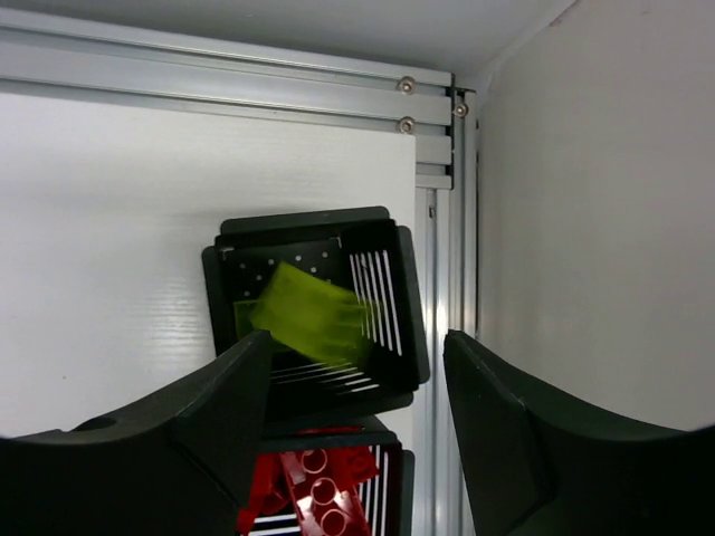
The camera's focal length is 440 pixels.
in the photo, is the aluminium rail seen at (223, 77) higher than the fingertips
yes

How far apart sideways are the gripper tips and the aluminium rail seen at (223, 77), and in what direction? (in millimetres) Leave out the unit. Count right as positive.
-83

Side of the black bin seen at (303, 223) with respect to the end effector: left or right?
left

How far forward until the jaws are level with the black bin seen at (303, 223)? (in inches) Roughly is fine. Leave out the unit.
2

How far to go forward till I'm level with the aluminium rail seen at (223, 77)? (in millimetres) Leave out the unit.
188

